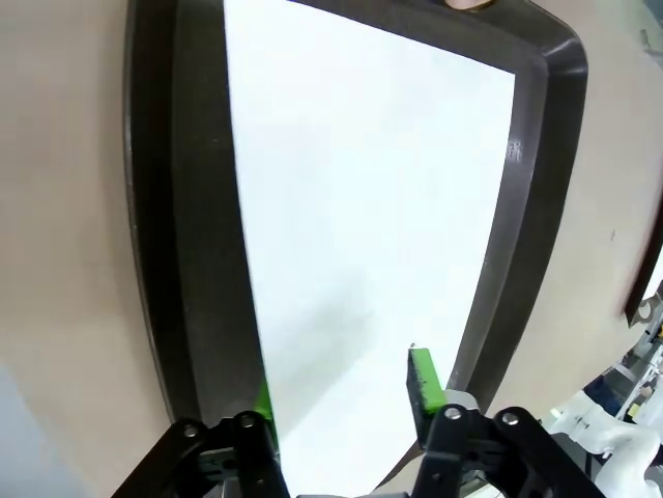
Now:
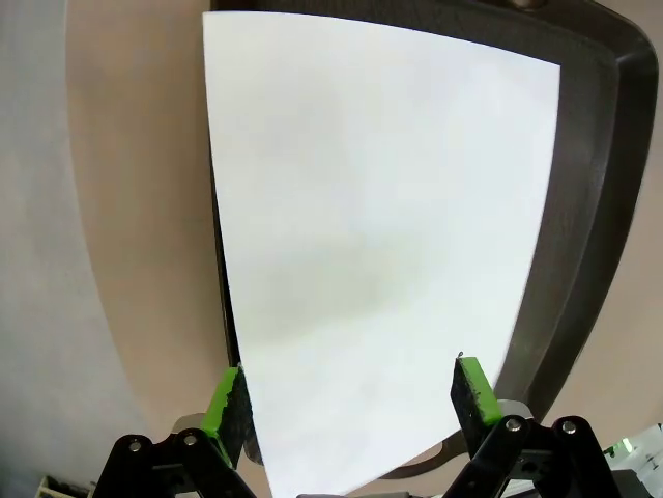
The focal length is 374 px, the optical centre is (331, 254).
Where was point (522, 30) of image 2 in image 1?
[466, 32]
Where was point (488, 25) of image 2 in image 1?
[434, 26]
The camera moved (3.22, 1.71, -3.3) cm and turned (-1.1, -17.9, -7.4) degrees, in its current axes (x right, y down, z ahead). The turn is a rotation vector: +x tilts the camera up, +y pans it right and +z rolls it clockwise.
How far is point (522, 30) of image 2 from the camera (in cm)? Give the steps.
In image 1: (466, 32)
Lens distortion: too large to triangulate
Estimated depth ≈ 18.1 cm
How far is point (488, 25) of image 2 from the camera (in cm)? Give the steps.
In image 1: (434, 26)
Lens distortion: too large to triangulate
Estimated depth ≈ 18.1 cm
